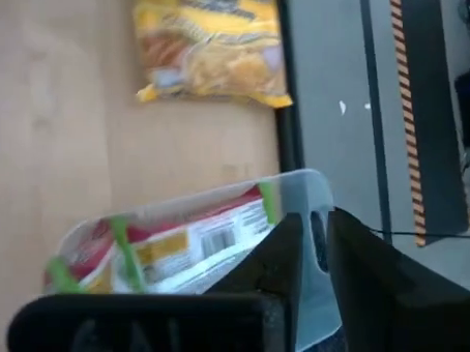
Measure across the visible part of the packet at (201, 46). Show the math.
True size: about 12.5 cm
Endpoints: (139, 45), (282, 49)
Size in pixels = sqrt((282 - 139)^2 + (49 - 45)^2) = 143 px
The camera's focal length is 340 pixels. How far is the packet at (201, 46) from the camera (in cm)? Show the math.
Distance = focal length * true size / size in pixels = 340 * 12.5 / 143 = 29.7 cm
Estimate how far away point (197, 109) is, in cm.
30.3
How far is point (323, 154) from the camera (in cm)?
147.9
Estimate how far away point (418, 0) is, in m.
1.934
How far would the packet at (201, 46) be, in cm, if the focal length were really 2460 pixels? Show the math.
Distance = focal length * true size / size in pixels = 2460 * 12.5 / 143 = 215.0 cm
